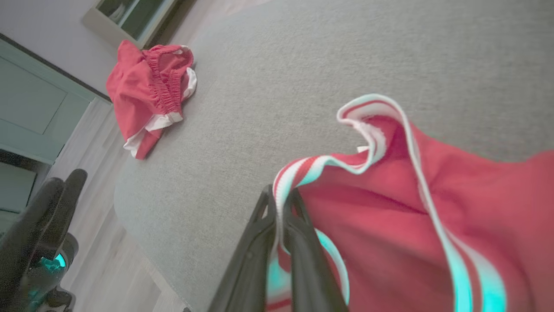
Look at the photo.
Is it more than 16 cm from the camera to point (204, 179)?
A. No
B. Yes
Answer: B. Yes
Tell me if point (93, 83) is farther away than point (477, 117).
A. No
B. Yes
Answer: B. Yes
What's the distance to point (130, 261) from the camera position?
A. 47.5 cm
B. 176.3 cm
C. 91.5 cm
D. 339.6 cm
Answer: C. 91.5 cm
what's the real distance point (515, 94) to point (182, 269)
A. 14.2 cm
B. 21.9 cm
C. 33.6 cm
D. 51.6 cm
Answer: C. 33.6 cm
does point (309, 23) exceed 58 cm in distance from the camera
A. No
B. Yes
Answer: A. No
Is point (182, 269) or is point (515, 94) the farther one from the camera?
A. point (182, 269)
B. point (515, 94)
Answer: A. point (182, 269)
